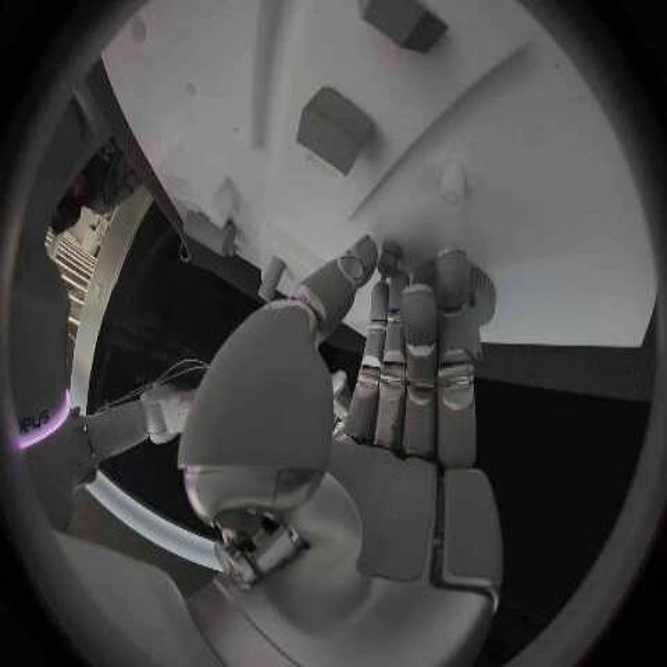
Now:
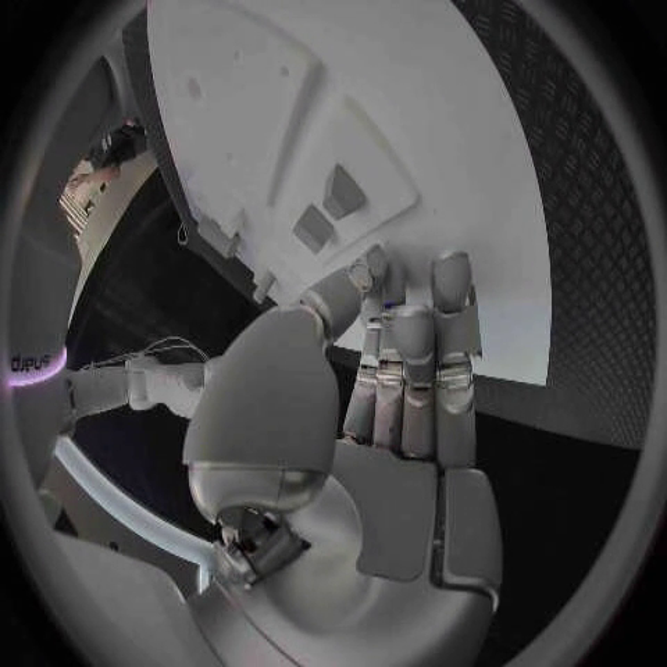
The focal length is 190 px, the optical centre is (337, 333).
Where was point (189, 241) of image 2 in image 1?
[193, 256]
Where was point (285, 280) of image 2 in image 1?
[297, 263]
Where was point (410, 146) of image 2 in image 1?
out of view
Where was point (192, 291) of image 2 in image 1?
[204, 307]
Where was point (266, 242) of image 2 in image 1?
[265, 218]
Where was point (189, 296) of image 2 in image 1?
[202, 313]
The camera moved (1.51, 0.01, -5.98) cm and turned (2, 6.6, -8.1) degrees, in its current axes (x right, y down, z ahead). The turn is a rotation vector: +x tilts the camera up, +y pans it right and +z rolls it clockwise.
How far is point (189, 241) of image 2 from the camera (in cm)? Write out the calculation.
Same point in image 1: (193, 256)
Lens distortion: too large to triangulate
Depth: about 48.0 cm
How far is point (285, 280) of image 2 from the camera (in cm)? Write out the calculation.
Same point in image 1: (297, 263)
Lens distortion: too large to triangulate
Depth: about 25.3 cm
